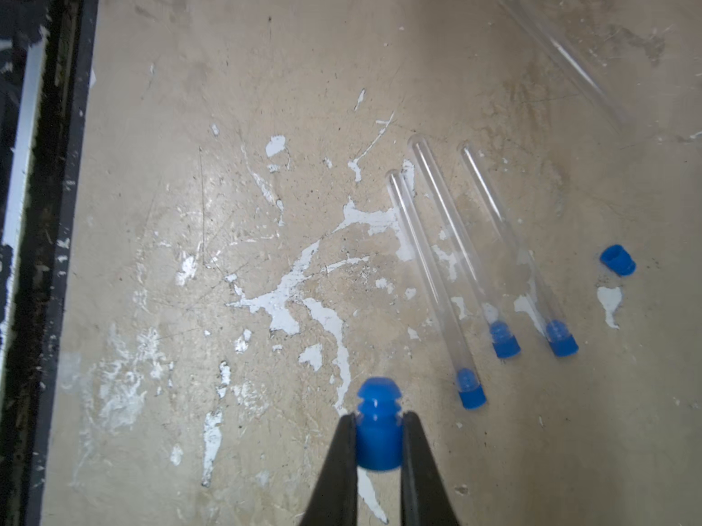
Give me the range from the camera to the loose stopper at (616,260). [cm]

21.1

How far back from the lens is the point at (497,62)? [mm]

242

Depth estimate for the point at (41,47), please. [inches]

8.9

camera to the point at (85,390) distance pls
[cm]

19.9

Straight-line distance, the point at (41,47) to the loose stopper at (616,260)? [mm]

433

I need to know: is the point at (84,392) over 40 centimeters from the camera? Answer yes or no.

No

